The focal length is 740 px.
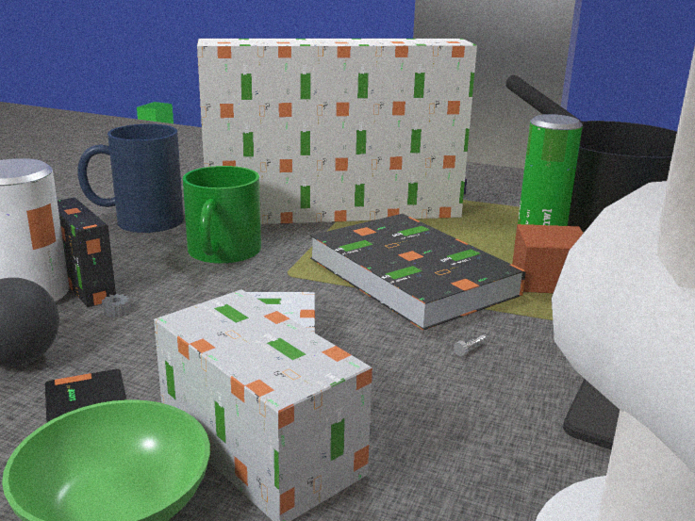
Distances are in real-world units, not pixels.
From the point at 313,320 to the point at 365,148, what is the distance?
30.3 cm

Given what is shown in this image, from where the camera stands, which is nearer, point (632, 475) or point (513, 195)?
point (632, 475)

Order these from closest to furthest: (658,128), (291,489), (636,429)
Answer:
1. (636,429)
2. (291,489)
3. (658,128)

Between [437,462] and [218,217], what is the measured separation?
1.171 ft

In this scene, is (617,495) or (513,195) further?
(513,195)

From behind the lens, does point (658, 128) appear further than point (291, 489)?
Yes

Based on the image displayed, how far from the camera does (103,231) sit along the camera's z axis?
2.083ft

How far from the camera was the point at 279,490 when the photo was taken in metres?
0.41

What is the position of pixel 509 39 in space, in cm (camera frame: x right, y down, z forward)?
(44.1, -60.2, 200.0)

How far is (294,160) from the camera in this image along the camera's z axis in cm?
81.9

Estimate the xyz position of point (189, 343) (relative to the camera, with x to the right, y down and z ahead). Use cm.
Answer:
(-9.6, 5.0, 44.5)

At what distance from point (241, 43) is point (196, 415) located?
1.476 feet

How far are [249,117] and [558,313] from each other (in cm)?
53.0

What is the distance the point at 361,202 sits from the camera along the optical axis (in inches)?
33.52

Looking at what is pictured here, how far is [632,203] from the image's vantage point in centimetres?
32.2

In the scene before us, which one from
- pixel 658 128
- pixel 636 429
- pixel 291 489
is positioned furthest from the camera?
pixel 658 128

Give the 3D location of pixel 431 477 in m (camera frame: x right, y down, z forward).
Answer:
(0.052, 0.135, 0.459)

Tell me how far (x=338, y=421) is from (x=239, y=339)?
81 mm

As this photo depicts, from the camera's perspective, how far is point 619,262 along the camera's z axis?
30.5 centimetres

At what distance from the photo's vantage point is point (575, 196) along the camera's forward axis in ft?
2.75

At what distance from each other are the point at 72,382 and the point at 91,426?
94 mm

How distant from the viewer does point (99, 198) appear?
0.82 meters

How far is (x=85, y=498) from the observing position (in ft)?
1.40
